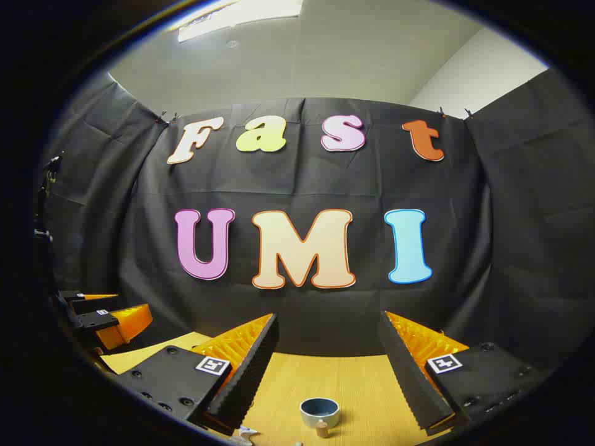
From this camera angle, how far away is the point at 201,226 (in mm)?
705

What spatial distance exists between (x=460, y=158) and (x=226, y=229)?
119.7cm

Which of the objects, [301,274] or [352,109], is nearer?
[301,274]

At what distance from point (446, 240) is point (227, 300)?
89.3 cm

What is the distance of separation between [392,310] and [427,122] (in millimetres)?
1183

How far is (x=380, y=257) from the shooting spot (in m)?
0.645

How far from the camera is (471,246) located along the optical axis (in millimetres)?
587

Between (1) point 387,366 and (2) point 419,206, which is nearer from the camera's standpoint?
(1) point 387,366

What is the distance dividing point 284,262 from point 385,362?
0.562 meters

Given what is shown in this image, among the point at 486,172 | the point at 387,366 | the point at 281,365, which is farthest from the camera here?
the point at 486,172

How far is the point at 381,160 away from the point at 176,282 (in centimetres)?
104.0

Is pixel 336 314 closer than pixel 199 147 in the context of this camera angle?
Yes

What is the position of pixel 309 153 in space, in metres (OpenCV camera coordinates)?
(0.044, -0.342, 0.813)

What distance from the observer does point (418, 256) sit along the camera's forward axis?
0.610 metres

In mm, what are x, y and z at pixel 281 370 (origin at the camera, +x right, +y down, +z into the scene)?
(-86, 560, 498)

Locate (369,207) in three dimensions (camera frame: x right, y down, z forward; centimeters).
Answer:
(26.9, -6.9, 71.4)

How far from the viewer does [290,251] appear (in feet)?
2.269

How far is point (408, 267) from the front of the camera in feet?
1.983

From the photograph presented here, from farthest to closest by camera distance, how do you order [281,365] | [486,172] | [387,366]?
[486,172] → [281,365] → [387,366]

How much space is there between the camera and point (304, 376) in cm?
45.3

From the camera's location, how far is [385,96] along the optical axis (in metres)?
1.585

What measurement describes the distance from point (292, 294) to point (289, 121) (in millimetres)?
836

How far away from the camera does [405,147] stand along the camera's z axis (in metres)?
0.805
